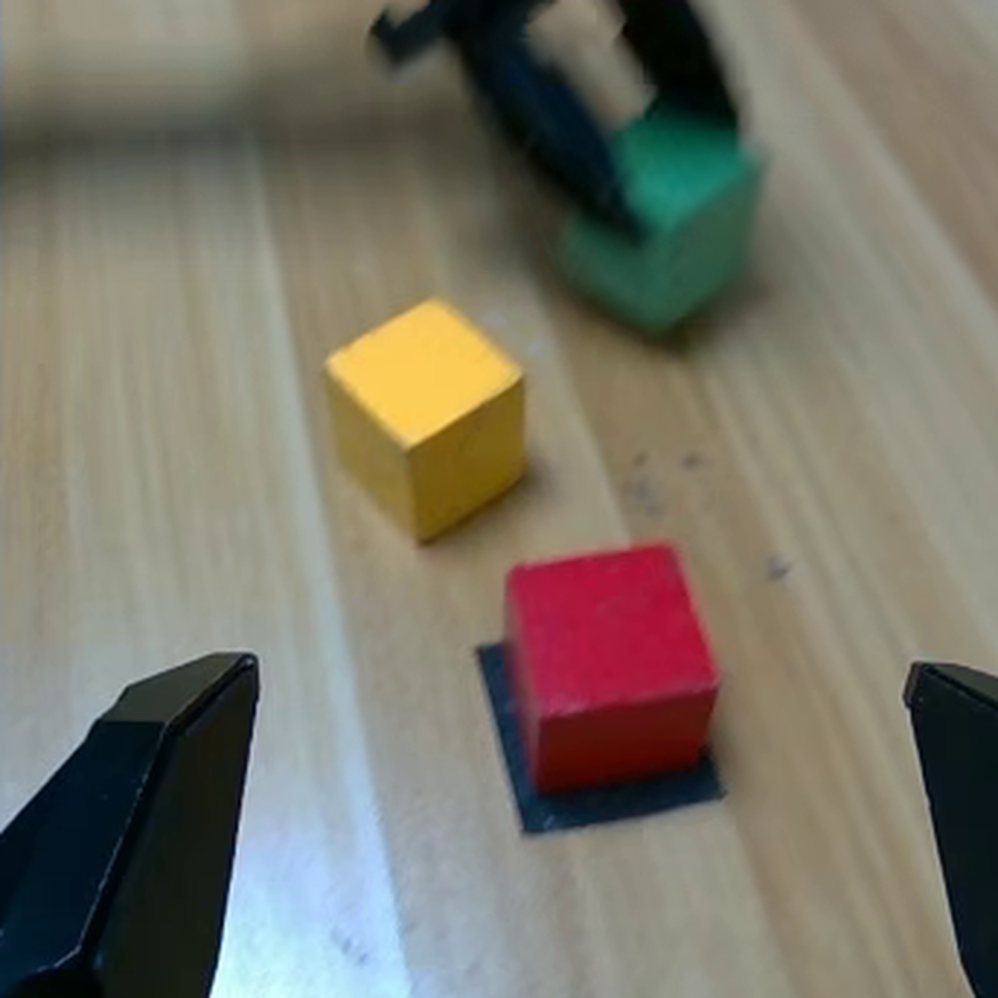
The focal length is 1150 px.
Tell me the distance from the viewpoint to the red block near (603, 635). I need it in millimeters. 248mm
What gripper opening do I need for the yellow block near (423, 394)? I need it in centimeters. 5.2cm
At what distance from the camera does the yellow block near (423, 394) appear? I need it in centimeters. 28.8cm
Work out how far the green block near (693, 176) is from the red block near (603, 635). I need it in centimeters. 15.6cm
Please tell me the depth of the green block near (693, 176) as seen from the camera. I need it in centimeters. 32.5cm
